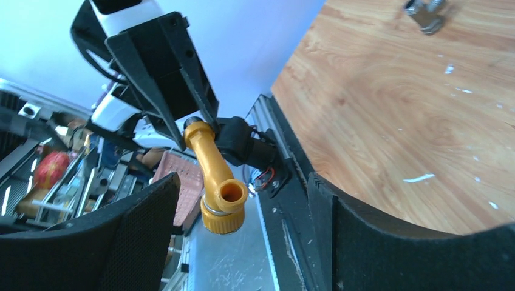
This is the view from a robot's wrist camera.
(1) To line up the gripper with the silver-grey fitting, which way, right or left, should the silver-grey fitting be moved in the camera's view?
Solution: Left
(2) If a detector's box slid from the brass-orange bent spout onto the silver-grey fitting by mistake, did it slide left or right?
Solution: Right
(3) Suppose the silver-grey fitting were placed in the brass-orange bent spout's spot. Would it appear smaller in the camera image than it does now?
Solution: No
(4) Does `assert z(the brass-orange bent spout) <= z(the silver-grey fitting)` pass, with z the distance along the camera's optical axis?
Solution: Yes
